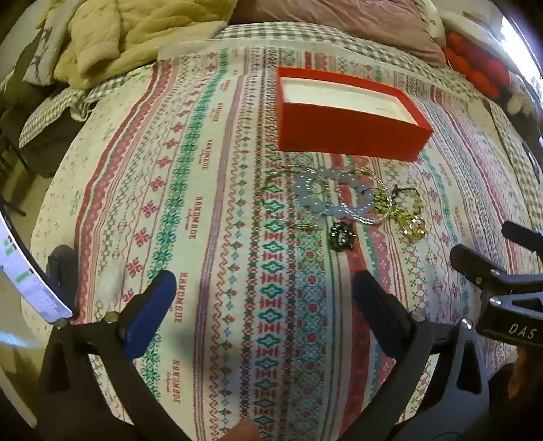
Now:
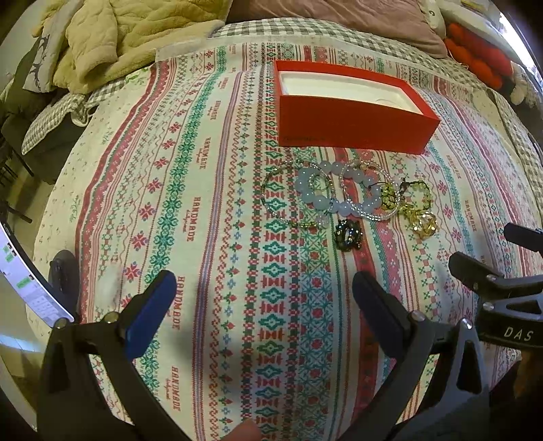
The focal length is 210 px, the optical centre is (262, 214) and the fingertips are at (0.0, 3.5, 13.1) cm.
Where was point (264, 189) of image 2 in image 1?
[264, 191]
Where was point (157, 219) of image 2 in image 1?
[160, 216]
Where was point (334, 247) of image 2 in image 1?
[328, 248]
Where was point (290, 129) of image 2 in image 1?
[290, 135]
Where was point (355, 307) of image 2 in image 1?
[348, 304]
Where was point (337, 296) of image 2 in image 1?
[330, 293]
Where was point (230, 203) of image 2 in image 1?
[232, 203]
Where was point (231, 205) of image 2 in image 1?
[232, 205]
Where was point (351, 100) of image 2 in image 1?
[349, 109]
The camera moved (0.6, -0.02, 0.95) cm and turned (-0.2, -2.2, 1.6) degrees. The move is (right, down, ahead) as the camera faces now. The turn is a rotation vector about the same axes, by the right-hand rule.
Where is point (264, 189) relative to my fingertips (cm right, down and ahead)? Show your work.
Same point in image 1: (264, 191)
Lens distortion: small
Corrected for the turn = (264, 191) rotated by (0.2, 2.2, -1.6) degrees = (271, 190)
Parallax in x = 271 − 264 = 7 px, too small to triangulate
Depth by eye ≈ 17.0 cm
Right of the camera = (x − centre x) × depth ÷ focal length = (264 − 262) × 17.0 ÷ 210 = 0.2 cm
Down from the camera = (y − centre y) × depth ÷ focal length = (189 − 214) × 17.0 ÷ 210 = -2.0 cm
From the fingertips = (right, down, depth) − fingertips = (0.2, -2.0, 17.0) − (0.0, 3.5, 13.1) = (0.2, -5.5, 3.9) cm
Between the fingers? no
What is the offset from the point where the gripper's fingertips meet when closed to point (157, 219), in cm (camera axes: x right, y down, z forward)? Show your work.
Same point in image 1: (160, 216)
Lens distortion: too large to triangulate
Depth by eye ≈ 16.3 cm
Right of the camera ≈ -9.0 cm
Down from the camera ≈ 0.4 cm
From the fingertips = (right, down, depth) − fingertips = (-9.0, 0.4, 16.3) − (0.0, 3.5, 13.1) = (-9.0, -3.1, 3.2) cm
Between the fingers? no
